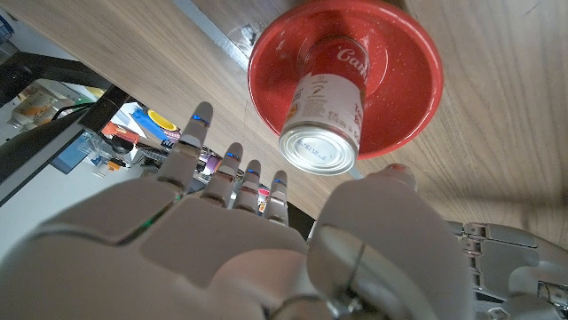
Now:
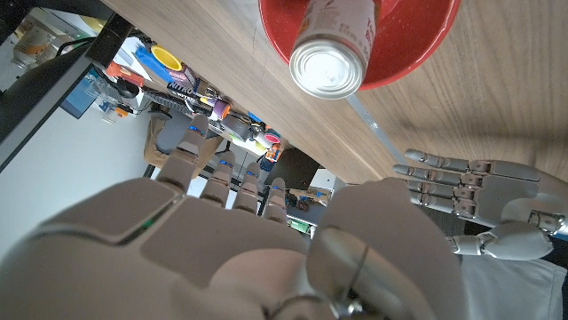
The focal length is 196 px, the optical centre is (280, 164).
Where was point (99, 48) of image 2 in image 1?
[96, 114]
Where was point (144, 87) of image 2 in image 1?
[138, 143]
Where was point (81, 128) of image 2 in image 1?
[69, 182]
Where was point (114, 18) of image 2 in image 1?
[113, 89]
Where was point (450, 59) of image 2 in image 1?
[436, 130]
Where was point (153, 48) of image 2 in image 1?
[150, 111]
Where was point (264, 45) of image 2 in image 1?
[256, 114]
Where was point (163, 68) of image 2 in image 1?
[159, 128]
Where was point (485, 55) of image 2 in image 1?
[469, 128]
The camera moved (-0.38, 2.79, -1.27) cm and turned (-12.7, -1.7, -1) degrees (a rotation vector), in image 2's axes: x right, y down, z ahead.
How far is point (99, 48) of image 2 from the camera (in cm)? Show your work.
Same point in image 1: (96, 114)
Lens distortion: small, but non-square pixels can throw off triangulation
Estimated depth ≈ 37.4 cm
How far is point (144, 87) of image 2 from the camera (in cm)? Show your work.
Same point in image 1: (138, 143)
Lens distortion: small, but non-square pixels can throw off triangulation
Estimated depth ≈ 94.0 cm
